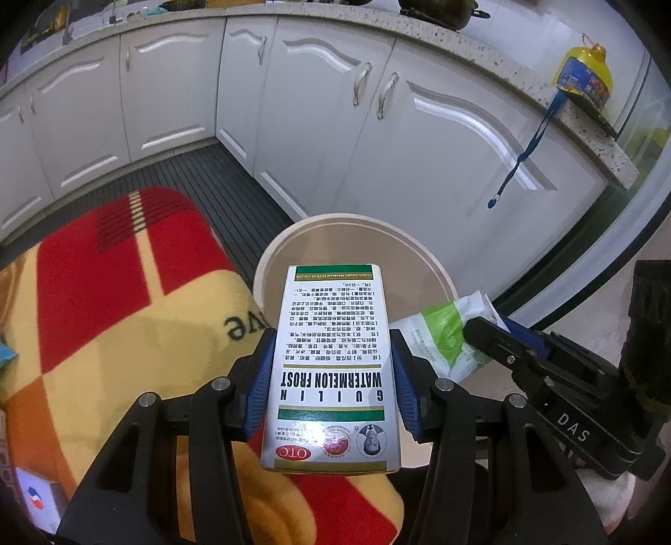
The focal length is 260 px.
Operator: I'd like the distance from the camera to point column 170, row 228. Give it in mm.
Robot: roughly 196mm
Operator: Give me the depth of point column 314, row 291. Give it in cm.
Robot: roughly 12.5cm
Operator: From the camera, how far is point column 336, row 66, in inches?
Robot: roughly 17.8in
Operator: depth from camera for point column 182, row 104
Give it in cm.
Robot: roughly 84.7cm
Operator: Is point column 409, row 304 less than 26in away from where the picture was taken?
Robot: yes
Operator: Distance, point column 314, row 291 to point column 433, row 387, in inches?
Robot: roughly 2.8in
